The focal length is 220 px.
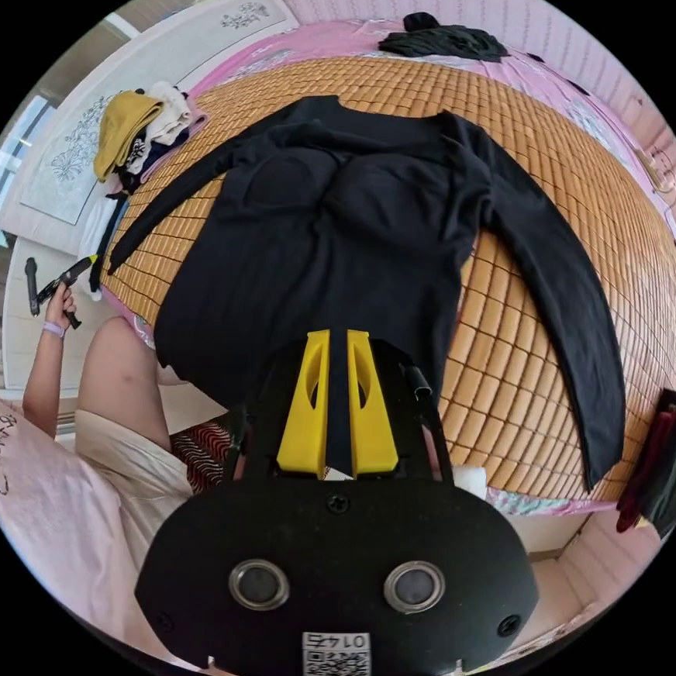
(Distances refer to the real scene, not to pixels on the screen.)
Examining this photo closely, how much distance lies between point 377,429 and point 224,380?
262mm

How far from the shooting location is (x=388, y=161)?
210mm

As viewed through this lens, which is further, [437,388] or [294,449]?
[437,388]

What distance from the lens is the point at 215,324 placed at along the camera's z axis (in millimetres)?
268

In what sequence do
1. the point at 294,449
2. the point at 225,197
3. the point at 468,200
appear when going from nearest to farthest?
the point at 294,449, the point at 468,200, the point at 225,197

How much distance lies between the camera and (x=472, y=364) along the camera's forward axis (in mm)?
207

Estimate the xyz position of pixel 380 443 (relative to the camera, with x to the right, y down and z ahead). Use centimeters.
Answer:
(1.3, 3.3, 6.4)

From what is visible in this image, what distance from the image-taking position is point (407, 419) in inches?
2.78

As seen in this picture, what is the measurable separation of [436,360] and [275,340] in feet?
0.582

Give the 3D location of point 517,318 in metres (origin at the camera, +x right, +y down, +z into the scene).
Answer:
(0.203, -0.021, 0.197)

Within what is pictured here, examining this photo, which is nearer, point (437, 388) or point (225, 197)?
point (437, 388)

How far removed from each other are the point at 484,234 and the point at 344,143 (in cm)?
22.4

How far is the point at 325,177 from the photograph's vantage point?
0.232 m

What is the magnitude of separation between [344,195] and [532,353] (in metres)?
0.280

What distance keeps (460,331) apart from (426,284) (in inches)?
2.45

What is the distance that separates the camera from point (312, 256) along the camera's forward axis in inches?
9.44

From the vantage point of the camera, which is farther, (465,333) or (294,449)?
(465,333)

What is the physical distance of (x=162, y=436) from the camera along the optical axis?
0.329 meters

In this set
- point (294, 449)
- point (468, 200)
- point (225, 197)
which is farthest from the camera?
point (225, 197)

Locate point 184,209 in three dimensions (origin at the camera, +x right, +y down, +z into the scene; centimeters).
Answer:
(-29.5, -24.3, 31.2)

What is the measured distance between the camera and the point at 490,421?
19.7 cm

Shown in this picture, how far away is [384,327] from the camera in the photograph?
0.225 metres

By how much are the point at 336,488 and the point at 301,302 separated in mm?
212
